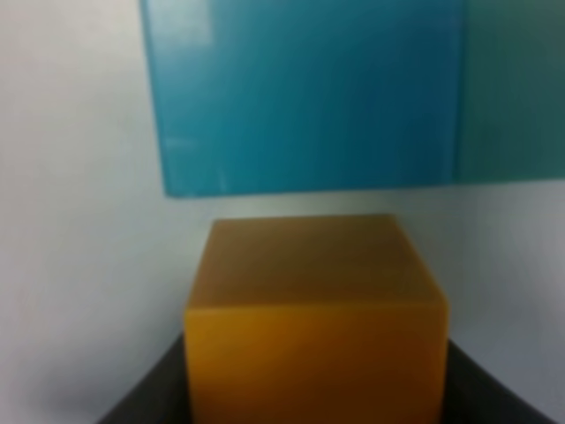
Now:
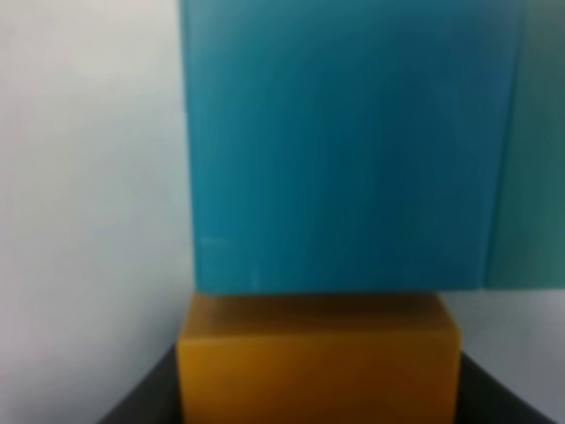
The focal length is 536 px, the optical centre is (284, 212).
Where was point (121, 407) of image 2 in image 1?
on the gripper
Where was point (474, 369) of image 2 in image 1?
on the gripper
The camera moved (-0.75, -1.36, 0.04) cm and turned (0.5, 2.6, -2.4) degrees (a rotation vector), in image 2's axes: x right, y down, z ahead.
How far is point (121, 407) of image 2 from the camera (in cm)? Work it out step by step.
Same point in image 1: it moves with the camera, so can't triangulate
Depth by eye ≈ 10.2 cm
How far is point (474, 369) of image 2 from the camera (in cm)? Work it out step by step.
Same point in image 1: it moves with the camera, so can't triangulate
Depth by eye ≈ 11.3 cm
